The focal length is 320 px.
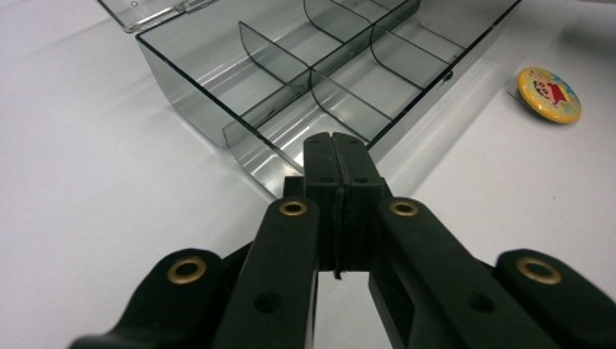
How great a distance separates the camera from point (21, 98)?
0.610 ft

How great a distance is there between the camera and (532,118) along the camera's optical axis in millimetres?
195

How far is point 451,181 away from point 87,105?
21.3 cm

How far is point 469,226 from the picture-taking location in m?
0.155

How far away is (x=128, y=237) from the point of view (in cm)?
14.5

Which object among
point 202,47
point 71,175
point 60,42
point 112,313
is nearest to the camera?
point 112,313

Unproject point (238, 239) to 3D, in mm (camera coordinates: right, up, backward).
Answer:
(-32, -30, -146)

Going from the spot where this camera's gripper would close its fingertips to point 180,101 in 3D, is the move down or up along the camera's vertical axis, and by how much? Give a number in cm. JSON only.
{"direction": "up", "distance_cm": 4.1}

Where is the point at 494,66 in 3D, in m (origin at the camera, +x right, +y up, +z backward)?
(0.131, 0.076, -0.220)

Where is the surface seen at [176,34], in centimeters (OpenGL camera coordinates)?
(-6.9, 7.4, -16.5)

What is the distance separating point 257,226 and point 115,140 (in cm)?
9.6

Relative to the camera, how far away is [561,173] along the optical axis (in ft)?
0.568

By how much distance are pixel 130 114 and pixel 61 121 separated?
0.037 meters

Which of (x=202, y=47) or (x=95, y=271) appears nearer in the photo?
(x=95, y=271)

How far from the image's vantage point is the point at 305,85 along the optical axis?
180 millimetres

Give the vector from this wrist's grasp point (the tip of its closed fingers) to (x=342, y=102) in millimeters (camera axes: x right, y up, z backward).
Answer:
(11, 46, -80)

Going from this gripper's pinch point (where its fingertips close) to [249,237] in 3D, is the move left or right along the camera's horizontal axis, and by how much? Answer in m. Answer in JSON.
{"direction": "left", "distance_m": 0.037}

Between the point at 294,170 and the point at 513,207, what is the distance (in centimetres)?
12.4

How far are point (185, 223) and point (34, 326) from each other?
0.220 ft

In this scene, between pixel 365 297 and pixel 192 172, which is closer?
pixel 365 297

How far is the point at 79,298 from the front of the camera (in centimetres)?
13.0

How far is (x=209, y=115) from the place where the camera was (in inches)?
5.70

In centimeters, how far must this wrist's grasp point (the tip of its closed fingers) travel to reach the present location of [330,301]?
5.6

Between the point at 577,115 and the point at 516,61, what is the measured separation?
0.058m

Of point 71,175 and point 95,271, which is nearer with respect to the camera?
point 95,271

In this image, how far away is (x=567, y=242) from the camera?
15.2 cm

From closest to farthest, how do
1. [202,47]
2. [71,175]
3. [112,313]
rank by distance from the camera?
[112,313] → [71,175] → [202,47]
